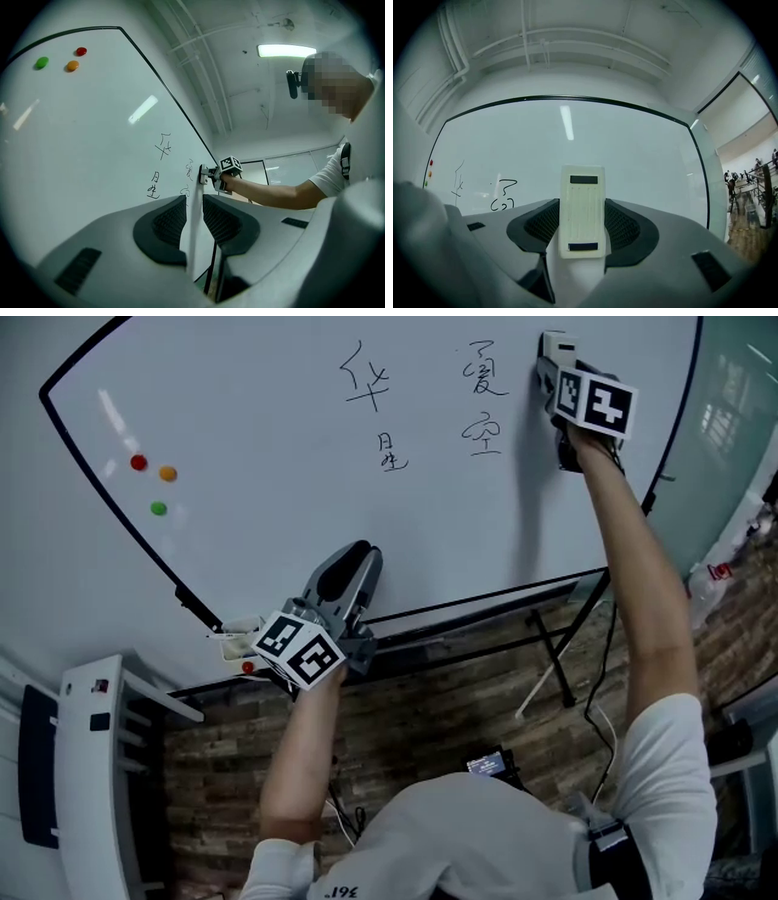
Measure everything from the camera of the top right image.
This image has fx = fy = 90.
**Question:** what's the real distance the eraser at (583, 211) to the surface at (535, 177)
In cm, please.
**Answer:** 8.4 centimetres

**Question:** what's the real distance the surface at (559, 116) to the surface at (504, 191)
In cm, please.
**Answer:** 16.7 centimetres

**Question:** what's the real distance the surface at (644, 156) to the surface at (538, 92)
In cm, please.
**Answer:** 96.1 centimetres

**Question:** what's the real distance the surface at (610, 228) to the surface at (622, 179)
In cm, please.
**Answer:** 7.8 centimetres

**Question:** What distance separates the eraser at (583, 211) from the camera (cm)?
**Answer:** 8.6 centimetres

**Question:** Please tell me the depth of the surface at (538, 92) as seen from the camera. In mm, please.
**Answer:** 702 millimetres

